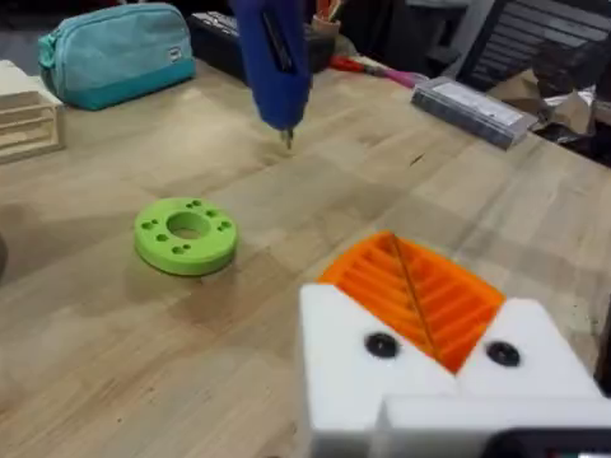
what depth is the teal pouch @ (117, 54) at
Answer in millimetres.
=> 557 millimeters
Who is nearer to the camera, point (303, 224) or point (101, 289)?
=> Point (101, 289)
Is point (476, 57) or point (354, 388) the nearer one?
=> Point (354, 388)
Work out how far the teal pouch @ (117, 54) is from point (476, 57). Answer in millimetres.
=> 1491 millimeters
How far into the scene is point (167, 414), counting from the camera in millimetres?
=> 283 millimeters
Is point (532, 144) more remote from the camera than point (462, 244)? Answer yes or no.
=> Yes
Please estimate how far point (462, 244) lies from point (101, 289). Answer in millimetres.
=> 378 millimeters
